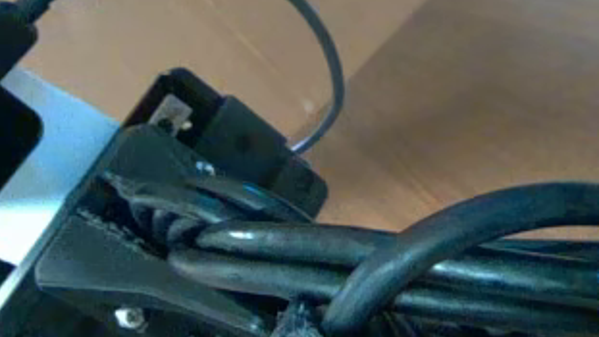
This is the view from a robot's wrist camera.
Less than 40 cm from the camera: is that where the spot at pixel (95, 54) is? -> no
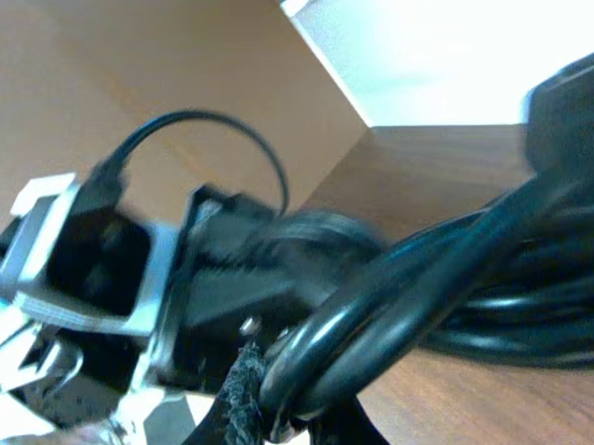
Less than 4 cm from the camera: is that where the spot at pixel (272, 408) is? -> no
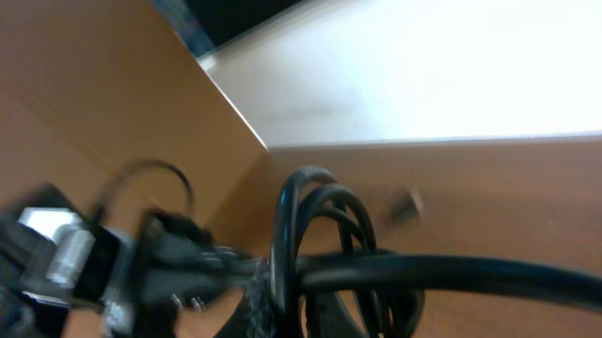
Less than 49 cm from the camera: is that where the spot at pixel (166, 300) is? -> yes
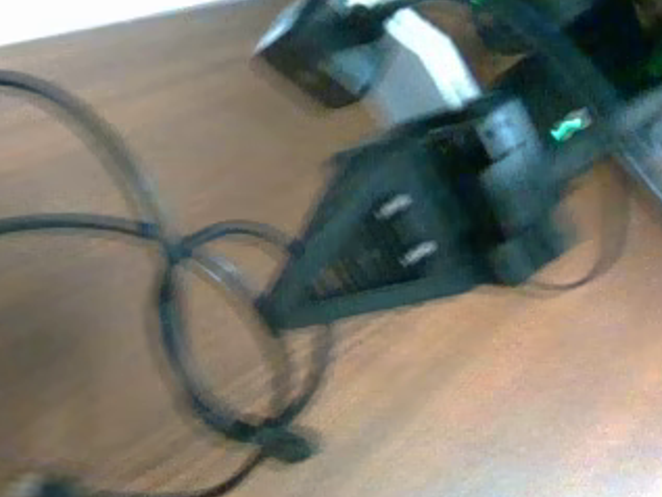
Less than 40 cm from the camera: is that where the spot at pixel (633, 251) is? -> no
